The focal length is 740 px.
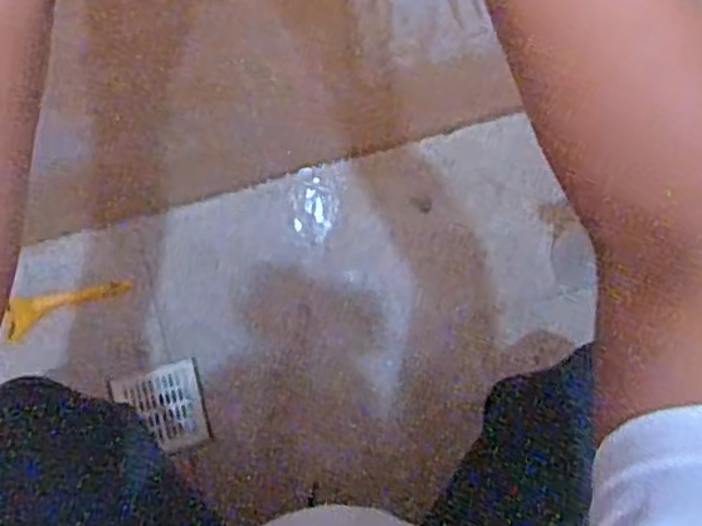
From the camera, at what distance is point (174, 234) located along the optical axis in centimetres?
88.6

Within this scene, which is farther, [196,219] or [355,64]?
[196,219]

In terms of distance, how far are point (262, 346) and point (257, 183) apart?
199 mm

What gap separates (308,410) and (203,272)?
8.11 inches

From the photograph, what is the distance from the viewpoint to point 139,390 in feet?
2.779

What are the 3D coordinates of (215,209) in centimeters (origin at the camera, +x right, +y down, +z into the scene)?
(-16.3, -6.5, 89.3)

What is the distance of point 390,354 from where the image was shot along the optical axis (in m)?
0.866

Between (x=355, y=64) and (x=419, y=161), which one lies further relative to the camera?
(x=419, y=161)

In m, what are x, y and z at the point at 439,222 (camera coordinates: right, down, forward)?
(0.107, -0.049, 0.895)

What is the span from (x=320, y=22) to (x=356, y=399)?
43.1 cm

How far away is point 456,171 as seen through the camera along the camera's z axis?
894 mm

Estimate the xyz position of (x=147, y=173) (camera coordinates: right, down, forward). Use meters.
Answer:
(-0.207, -0.092, 0.753)

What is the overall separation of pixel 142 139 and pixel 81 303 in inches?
10.23

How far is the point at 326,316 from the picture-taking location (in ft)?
2.870

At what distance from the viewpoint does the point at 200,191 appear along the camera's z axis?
0.893m

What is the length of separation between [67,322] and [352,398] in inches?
13.42

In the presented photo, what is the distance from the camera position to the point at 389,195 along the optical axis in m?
0.903

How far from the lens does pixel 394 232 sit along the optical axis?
2.950ft

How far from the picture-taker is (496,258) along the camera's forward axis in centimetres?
87.5

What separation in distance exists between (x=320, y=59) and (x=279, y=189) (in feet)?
0.826
